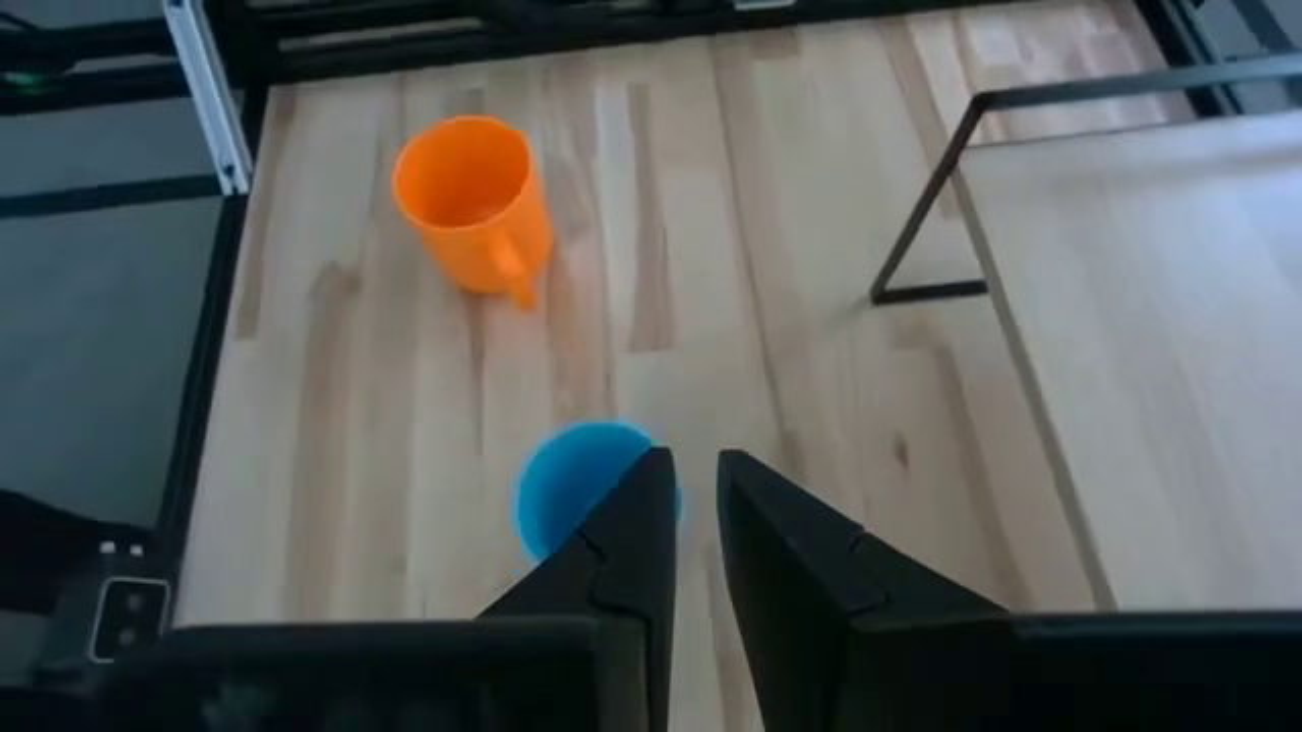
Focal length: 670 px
Tell me if the orange mug located at (468, 194) would slide into a 1 inch opening without touching the sides.
a. No b. Yes
a
Actual length of the orange mug located at (468, 194), please.
a. 4.5 inches b. 2.9 inches
a
How long would a straight line from the shelf located at (1140, 306) to the orange mug located at (468, 194) be?
a. 21.1 inches b. 15.1 inches
b
hey which is further back, the shelf located at (1140, 306) or the blue cup located at (570, 489)
a. the shelf b. the blue cup
b
Depth of the orange mug located at (468, 194) from the viewer?
a. 17.7 inches b. 10.1 inches c. 5.8 inches
a
